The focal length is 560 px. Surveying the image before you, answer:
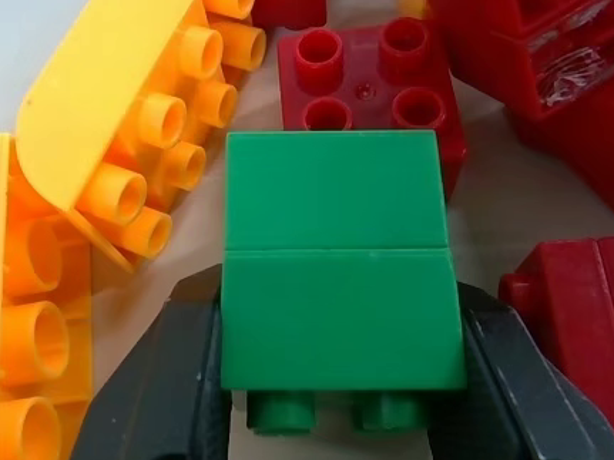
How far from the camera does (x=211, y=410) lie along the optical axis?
6.7 centimetres

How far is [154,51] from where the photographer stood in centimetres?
10.0

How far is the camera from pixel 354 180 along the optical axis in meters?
0.09

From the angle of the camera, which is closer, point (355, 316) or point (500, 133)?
point (355, 316)

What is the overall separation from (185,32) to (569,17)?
0.216ft

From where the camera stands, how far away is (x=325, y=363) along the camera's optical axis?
7.4 centimetres

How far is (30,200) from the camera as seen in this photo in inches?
3.78

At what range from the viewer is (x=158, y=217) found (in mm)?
99

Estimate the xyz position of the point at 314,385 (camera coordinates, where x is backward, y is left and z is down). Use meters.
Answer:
(-0.073, -0.001, 0.020)

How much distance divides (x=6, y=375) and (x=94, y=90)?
4.9 centimetres

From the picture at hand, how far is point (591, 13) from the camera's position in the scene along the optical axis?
9.2cm

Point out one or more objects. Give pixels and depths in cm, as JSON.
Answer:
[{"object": "green block", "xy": [341, 258], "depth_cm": 8.0}]

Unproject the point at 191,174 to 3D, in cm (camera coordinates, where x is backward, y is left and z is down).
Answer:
(-11.2, 2.3, -1.1)

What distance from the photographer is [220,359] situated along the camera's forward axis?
7.3cm

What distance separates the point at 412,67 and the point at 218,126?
0.04 m

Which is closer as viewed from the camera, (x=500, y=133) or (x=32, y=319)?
(x=32, y=319)

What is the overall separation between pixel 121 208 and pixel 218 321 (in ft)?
0.09
